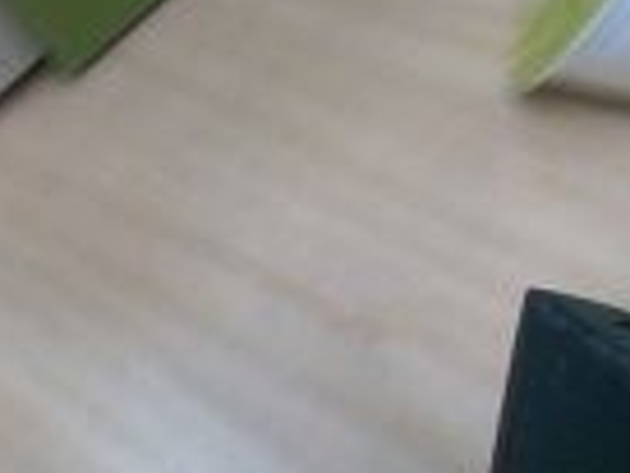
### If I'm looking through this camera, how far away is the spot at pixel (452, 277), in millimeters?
182

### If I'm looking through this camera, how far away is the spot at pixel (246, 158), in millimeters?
198

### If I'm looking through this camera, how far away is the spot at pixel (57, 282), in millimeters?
175

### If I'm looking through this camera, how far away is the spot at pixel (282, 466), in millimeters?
156

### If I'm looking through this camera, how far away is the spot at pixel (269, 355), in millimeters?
169

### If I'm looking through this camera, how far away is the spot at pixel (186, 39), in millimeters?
220

